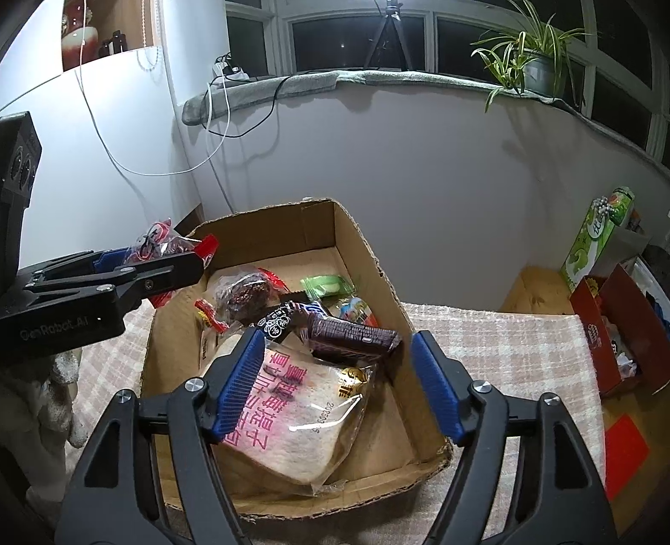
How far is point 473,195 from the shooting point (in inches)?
19.86

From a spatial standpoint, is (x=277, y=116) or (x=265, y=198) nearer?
(x=277, y=116)

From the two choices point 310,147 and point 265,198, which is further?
point 265,198

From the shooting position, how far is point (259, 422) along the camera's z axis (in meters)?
0.129

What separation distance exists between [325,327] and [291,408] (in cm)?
5.6

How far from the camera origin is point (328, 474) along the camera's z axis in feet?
0.363

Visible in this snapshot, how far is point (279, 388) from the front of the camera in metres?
0.146

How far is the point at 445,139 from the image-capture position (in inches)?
17.50

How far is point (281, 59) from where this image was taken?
0.929 meters

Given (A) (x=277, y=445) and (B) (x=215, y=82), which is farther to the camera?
(B) (x=215, y=82)

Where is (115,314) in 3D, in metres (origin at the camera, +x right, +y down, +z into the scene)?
(-0.080, 0.016, 0.070)

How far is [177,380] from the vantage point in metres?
0.157

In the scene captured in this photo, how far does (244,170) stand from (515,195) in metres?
0.660

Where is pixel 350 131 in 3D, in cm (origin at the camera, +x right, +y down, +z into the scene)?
(3.2, -29.1, 48.5)

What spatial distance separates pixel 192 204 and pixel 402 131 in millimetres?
609

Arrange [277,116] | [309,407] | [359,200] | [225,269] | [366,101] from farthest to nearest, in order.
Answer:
[359,200]
[277,116]
[366,101]
[225,269]
[309,407]

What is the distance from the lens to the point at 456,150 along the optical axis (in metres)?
0.452

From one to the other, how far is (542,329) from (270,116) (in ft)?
2.014

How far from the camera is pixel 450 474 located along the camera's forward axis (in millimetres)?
125

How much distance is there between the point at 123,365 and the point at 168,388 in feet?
0.379

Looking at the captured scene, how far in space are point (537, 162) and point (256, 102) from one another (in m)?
0.632

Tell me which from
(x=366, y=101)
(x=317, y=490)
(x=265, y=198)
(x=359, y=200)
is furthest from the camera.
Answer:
(x=265, y=198)

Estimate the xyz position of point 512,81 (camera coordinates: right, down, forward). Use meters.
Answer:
(0.289, -0.307, 0.263)
